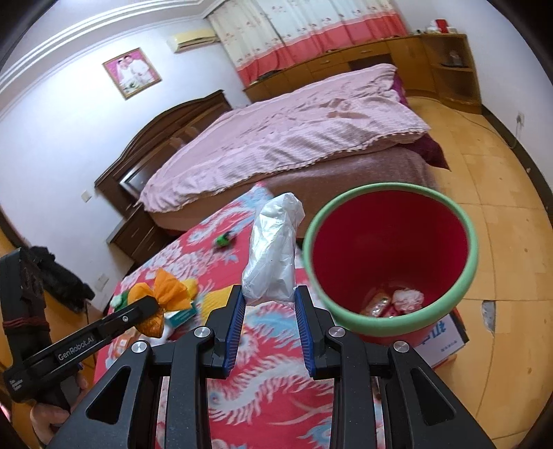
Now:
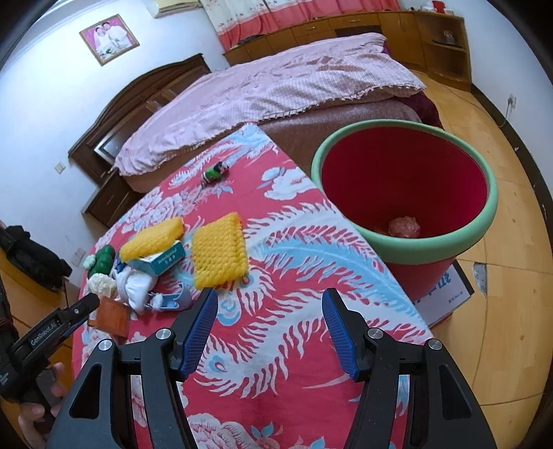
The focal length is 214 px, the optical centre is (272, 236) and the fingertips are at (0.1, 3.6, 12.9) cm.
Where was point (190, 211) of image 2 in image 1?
[204, 273]
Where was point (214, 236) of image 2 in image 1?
[219, 303]
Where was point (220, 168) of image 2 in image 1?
[228, 237]
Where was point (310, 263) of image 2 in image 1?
[285, 334]
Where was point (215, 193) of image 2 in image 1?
[224, 259]
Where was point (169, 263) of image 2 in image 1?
[184, 319]
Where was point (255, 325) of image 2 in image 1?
[242, 375]
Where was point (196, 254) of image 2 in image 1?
[205, 315]
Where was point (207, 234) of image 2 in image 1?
[215, 300]
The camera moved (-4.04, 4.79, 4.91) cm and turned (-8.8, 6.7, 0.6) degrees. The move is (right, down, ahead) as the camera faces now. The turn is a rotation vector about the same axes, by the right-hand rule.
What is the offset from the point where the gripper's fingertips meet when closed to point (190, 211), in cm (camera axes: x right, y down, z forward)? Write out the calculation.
Same point in image 1: (204, 273)
Lens distortion: too large to triangulate
Depth by eye: about 29.5 cm
Right of the camera: about -11.8 cm
Down from the camera: about -3.6 cm
Offset = (right, down, depth) - fingertips = (-11.8, -3.6, 29.5) - (0.1, 3.6, 12.9) = (-11.9, -7.2, 16.6) cm
Between the fingers? no
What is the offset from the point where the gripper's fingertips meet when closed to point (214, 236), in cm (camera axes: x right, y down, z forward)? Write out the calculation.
Same point in image 1: (219, 303)
Lens distortion: too large to triangulate
Depth by eye: about 21.3 cm
Right of the camera = (x - centre x) * depth / focal length = (214 - 272) * 21.3 / 214 = -5.8 cm
Down from the camera = (y - centre y) * depth / focal length = (236 - 236) * 21.3 / 214 = 0.0 cm
Offset = (right, down, depth) - fingertips = (-5.8, 0.0, 21.3) - (0.1, 3.6, 12.9) = (-5.9, -3.6, 8.4) cm
Between the fingers? no
